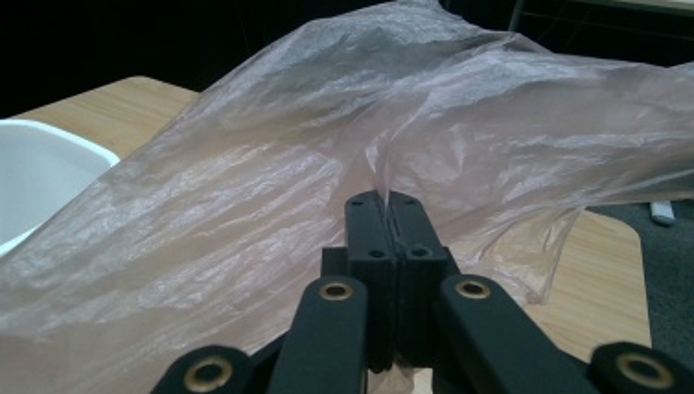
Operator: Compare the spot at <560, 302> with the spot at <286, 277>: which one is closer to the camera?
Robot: spot at <286, 277>
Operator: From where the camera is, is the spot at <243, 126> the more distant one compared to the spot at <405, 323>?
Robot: Yep
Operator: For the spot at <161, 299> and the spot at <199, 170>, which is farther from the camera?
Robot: spot at <199, 170>
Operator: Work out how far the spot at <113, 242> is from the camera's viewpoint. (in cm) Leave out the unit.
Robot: 14.8
